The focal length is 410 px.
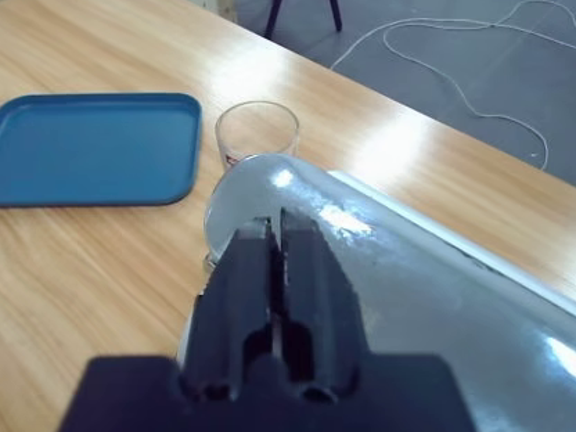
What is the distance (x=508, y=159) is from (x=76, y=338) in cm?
46.4

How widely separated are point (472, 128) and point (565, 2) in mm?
1317

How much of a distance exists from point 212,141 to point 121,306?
21.4cm

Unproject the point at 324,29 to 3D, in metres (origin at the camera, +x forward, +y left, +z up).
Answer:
(2.128, -0.176, 0.903)

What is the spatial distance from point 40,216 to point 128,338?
0.167 meters

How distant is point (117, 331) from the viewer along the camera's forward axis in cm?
32.1

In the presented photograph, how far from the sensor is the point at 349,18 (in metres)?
2.206

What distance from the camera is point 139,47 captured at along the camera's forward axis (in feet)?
1.905

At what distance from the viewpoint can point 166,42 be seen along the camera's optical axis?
0.593 meters

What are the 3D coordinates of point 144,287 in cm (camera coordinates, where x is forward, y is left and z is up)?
(34.8, 12.5, -6.2)

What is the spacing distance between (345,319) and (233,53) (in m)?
0.564

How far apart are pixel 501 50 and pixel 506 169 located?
190.8 cm

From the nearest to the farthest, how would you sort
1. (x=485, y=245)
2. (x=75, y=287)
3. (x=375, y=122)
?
(x=75, y=287) < (x=485, y=245) < (x=375, y=122)

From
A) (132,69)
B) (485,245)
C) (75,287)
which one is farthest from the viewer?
(132,69)

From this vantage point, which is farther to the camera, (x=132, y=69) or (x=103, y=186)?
(x=132, y=69)

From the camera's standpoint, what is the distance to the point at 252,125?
0.391 m

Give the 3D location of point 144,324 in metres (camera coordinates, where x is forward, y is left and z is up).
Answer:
(0.326, 0.118, -0.089)

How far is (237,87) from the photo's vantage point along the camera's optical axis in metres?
0.532

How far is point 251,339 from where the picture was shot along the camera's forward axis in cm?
7.2

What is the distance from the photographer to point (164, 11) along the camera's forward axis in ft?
2.114

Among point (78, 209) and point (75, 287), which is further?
point (78, 209)

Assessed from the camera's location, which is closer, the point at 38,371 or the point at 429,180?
the point at 38,371

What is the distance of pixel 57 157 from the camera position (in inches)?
17.38
